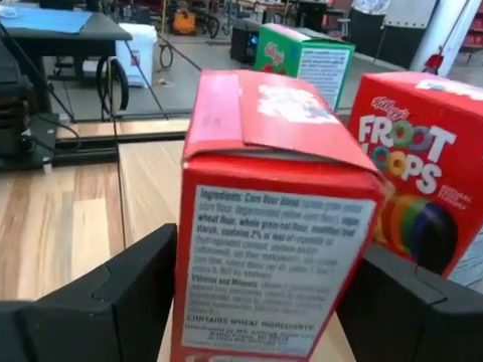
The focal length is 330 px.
Should the end effector go left or right so it's aligned with the green box seen at [302, 54]? Right
does the red box seen at [282, 197] fall within 6.1 centimeters of gripper tips
Yes or no? Yes
how far ahead of the gripper tips is the green box seen at [302, 54] along its axis
I need it in cm. Roughly is fine. 14 centimeters
From the wrist camera's point of view, how high or low is the green box seen at [302, 54] relative to the gripper's aim? I need it in cm. Roughly is fine. Up 6 centimeters
